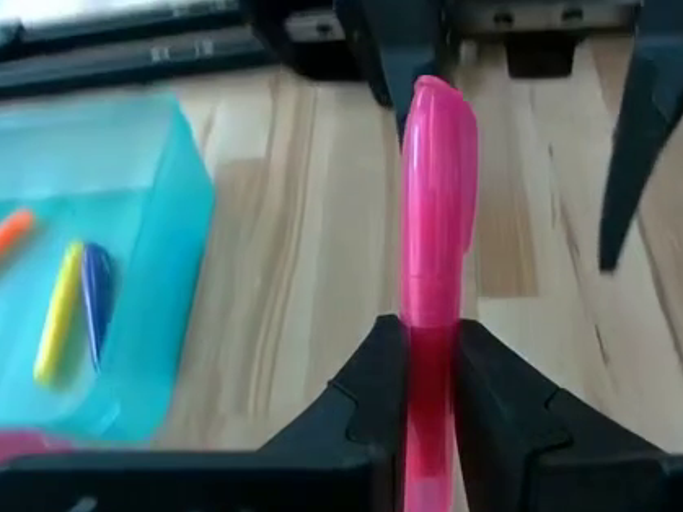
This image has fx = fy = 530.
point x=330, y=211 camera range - 12.4in
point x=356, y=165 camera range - 12.9in
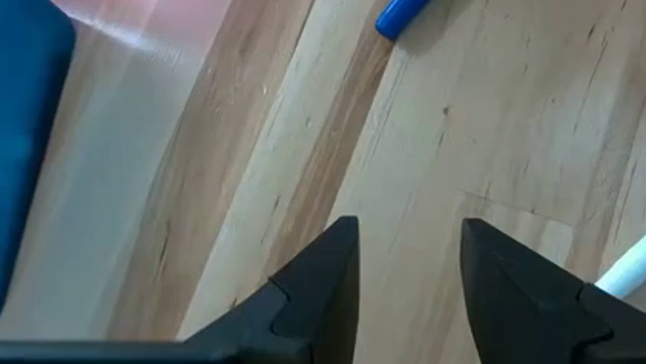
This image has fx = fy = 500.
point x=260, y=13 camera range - 9.2in
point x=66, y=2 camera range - 11.2in
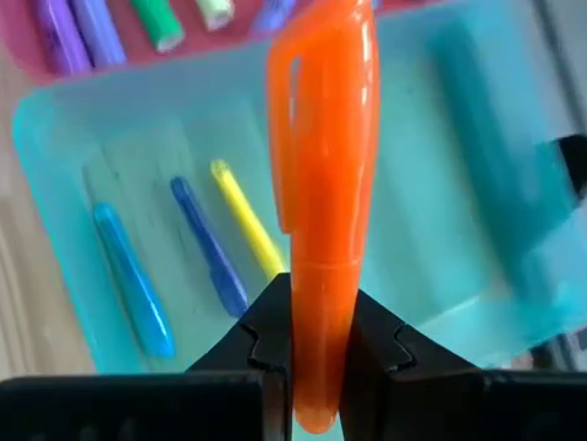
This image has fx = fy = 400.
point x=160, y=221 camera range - 8.6in
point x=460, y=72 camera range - 10.6in
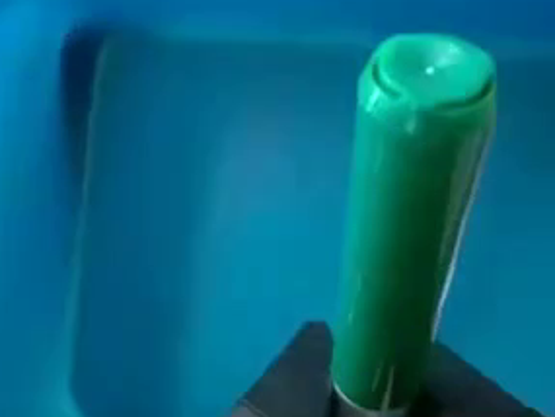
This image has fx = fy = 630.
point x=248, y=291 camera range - 9.1in
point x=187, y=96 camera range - 9.7in
